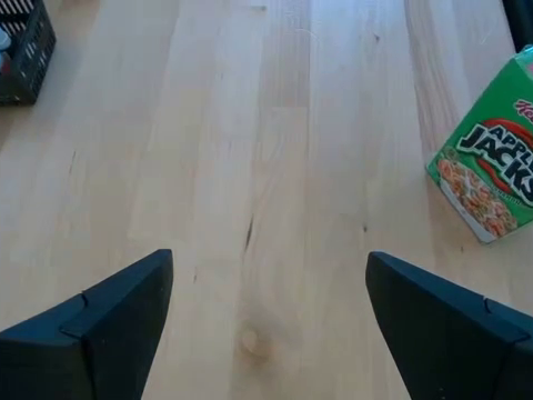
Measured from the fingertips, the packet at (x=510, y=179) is 19.0 centimeters away.
